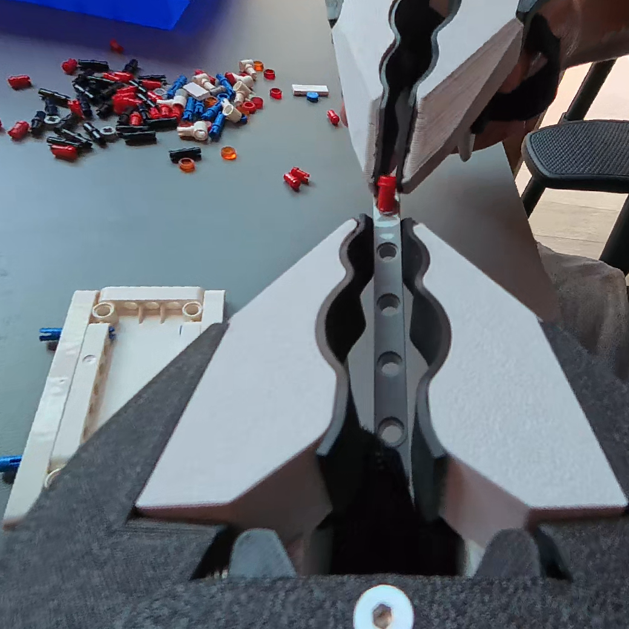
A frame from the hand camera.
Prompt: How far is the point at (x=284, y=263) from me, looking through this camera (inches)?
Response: 9.3 in

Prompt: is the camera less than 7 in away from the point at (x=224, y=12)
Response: No

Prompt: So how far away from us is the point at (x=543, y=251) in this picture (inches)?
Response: 17.7 in

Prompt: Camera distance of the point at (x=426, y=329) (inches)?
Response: 4.0 in

